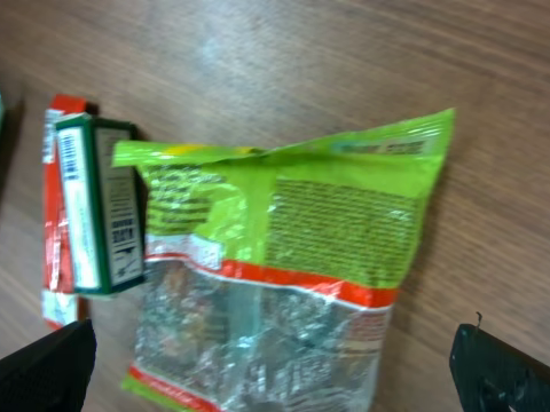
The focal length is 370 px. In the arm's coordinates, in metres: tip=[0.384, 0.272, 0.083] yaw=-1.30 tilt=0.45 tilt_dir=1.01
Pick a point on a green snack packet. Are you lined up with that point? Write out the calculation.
Green snack packet: pixel (284, 224)
Spot straight below the gripper: (318, 277)
Gap right in the image ~ -0.014 m
Gap up in the image ~ 0.021 m
Image right, in the arm's axes = (cos(yaw), sin(yaw)) = (cos(-1.30), sin(-1.30)) = (0.267, -0.964)
Image up, in the arm's axes = (-sin(yaw), cos(yaw)) = (0.964, 0.267)
Move = gap right * image right + gap up * image up = -0.014 * (0.267, -0.964) + 0.021 * (0.964, 0.267) = (0.017, 0.019) m
Target = tip + move = (0.384, 0.272) + (0.017, 0.019) = (0.401, 0.291) m
Distance to move = sqrt(0.017**2 + 0.019**2) = 0.025 m
Lined up (within 0.02 m)? 0.025 >= 0.02, so no
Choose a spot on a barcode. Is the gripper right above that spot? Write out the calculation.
Barcode: pixel (68, 159)
Spot straight below the gripper: (318, 277)
Gap right in the image ~ -0.130 m
Gap up in the image ~ 0.048 m
Image right, in the arm's axes = (cos(yaw), sin(yaw)) = (cos(-1.30), sin(-1.30)) = (0.267, -0.964)
Image up, in the arm's axes = (-sin(yaw), cos(yaw)) = (0.964, 0.267)
Move = gap right * image right + gap up * image up = -0.130 * (0.267, -0.964) + 0.048 * (0.964, 0.267) = (0.012, 0.138) m
Target = tip + move = (0.384, 0.272) + (0.012, 0.138) = (0.396, 0.410) m
Distance to move = sqrt(0.012**2 + 0.138**2) = 0.139 m
Lined up (within 0.02 m)? 0.139 >= 0.02, so no
